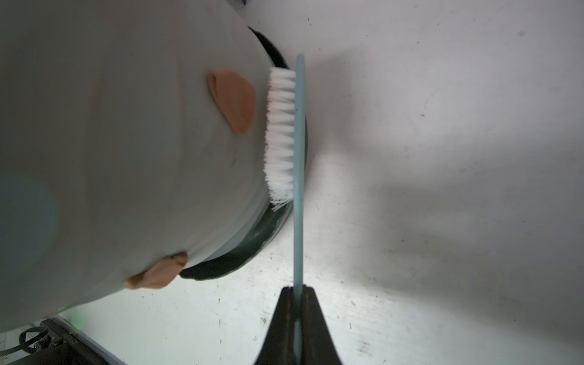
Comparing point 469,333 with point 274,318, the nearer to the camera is point 274,318.
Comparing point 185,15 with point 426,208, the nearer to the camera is point 185,15.
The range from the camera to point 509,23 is 122 millimeters.
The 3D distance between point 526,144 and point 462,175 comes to 34 millimeters.
